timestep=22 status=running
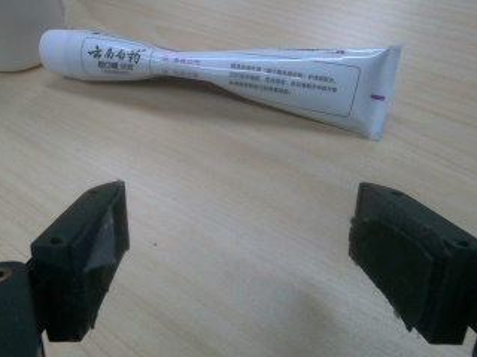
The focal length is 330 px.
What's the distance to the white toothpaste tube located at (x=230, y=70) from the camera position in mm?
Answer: 164
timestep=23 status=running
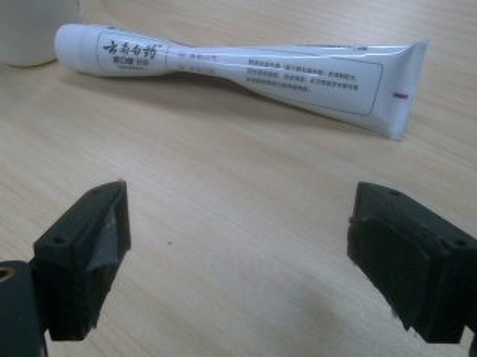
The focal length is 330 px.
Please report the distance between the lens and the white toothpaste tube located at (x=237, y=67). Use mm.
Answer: 162
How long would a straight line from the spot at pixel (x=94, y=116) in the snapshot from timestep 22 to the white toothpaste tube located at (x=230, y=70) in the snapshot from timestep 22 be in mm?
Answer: 86
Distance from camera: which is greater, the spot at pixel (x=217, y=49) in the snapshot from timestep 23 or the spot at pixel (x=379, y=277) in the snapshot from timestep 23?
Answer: spot at pixel (x=217, y=49) in the snapshot from timestep 23
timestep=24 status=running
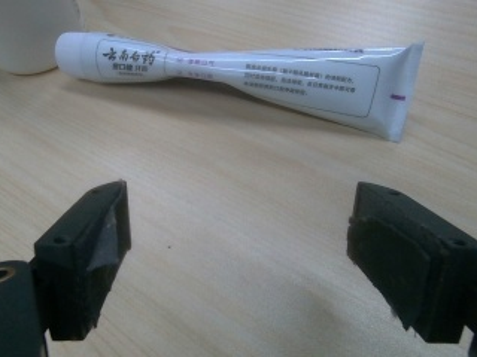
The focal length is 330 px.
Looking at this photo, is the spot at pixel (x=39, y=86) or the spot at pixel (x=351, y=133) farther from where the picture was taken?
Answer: spot at pixel (x=39, y=86)
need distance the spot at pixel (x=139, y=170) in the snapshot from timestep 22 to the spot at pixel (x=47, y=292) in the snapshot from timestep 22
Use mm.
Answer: 108
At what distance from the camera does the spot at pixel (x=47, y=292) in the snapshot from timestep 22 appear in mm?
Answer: 62
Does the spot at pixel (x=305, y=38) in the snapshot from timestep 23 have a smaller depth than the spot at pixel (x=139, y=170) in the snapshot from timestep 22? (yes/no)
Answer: No.
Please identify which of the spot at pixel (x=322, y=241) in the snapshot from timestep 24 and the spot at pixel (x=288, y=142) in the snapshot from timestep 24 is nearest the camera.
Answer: spot at pixel (x=322, y=241) in the snapshot from timestep 24
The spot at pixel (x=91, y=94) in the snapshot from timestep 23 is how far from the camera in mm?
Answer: 193
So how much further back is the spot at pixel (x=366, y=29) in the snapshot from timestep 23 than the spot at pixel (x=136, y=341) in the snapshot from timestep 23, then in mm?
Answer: 98
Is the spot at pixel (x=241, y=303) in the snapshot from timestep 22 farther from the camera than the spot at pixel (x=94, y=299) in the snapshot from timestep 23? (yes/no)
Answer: Yes.
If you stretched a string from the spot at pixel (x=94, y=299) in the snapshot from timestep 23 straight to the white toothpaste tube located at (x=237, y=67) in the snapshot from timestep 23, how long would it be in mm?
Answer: 128
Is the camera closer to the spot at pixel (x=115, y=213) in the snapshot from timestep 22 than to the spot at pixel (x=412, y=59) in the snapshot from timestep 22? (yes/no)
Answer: Yes.
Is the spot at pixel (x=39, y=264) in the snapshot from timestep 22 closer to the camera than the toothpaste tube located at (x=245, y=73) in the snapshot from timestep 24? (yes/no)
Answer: Yes.
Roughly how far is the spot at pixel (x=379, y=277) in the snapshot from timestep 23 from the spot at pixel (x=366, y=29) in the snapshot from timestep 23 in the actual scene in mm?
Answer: 188
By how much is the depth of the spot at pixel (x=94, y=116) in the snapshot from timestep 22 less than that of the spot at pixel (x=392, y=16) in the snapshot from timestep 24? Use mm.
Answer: 42
